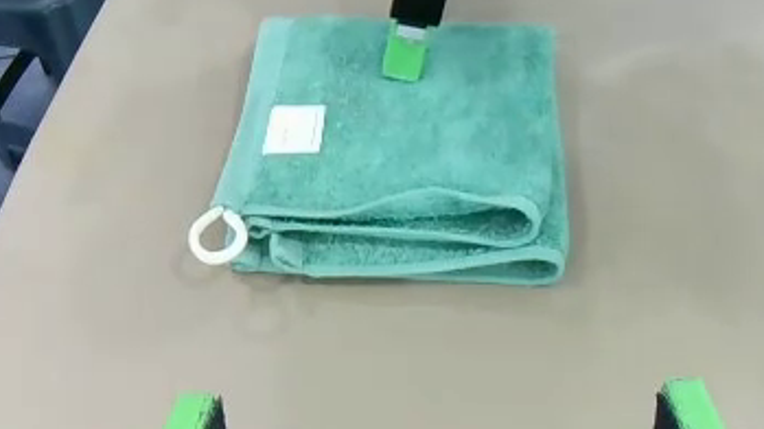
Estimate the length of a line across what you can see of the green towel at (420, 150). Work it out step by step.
True size ~ 18.1 cm
Edges: (232, 144), (560, 155)
Apparent size = sqrt((560 - 232)**2 + (155 - 144)**2) = 328 px
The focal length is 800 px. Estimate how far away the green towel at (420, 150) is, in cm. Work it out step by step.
Depth = focal length * true size / apparent size = 800 * 18.1 / 328 = 44.1 cm
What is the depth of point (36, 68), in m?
1.653
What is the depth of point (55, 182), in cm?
42.1
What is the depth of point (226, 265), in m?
0.396
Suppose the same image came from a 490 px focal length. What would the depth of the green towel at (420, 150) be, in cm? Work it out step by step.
Depth = focal length * true size / apparent size = 490 * 18.1 / 328 = 27.0 cm
